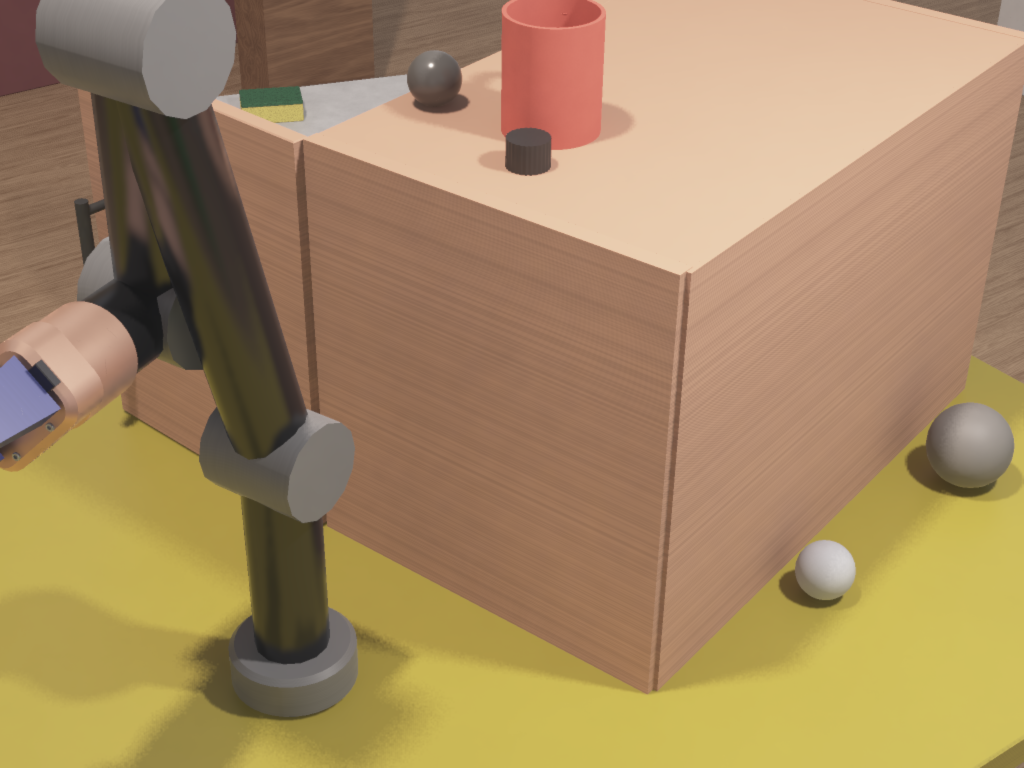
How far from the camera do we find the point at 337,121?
8.320 feet

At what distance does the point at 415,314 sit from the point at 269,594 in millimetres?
215

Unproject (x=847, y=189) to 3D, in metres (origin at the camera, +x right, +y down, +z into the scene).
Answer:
(0.229, -0.133, 1.098)

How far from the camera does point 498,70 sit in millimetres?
1221

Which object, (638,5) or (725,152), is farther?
(638,5)

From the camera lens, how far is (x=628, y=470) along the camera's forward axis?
1047 millimetres

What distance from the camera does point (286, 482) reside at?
99.5 centimetres

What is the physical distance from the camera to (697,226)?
100.5cm

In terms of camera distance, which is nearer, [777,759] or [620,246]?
[620,246]

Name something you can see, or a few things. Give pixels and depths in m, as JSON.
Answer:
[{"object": "cap", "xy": [528, 151], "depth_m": 1.055}, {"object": "ball", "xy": [825, 570], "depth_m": 1.192}]

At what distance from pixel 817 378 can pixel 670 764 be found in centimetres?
30.0

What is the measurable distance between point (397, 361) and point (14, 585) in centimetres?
35.0

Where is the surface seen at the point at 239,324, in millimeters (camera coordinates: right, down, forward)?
(-157, -34, 927)

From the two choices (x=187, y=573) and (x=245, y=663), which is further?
(x=187, y=573)

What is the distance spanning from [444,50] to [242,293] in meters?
3.34

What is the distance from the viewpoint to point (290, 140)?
3.635ft

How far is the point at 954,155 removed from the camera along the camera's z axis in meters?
1.24

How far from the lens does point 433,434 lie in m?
1.16
